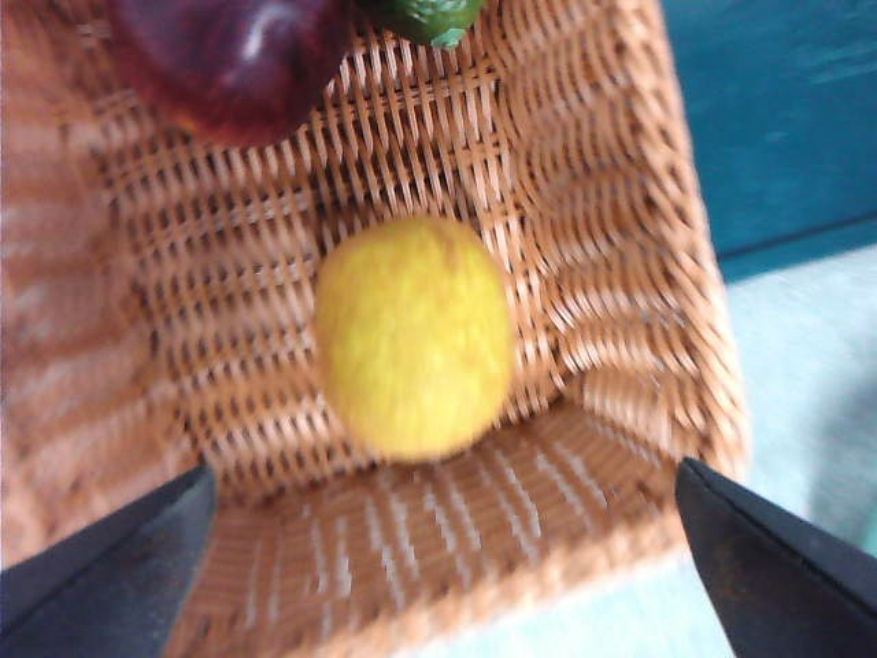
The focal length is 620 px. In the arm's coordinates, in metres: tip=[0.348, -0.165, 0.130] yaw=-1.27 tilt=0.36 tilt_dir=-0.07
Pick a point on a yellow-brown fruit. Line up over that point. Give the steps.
Yellow-brown fruit: pixel (415, 336)
Where the gripper would land: (429, 434)
Gap right in the image ≈ -0.004 m
Gap up in the image ≈ 0.027 m
Image right, in the arm's axes = (cos(yaw), sin(yaw)) = (cos(-1.27), sin(-1.27)) = (0.296, -0.955)
Image up, in the arm's axes = (-sin(yaw), cos(yaw)) = (0.955, 0.296)
Move = gap right · image right + gap up · image up = -0.004 · (0.296, -0.955) + 0.027 · (0.955, 0.296) = (0.025, 0.012) m
New position = tip + move = (0.348, -0.165) + (0.025, 0.012) = (0.373, -0.153) m
Length of the move = √(0.025² + 0.012²) = 0.028 m
Lined up to begin with (within 0.02 m)? 0.028 ≥ 0.02, so no
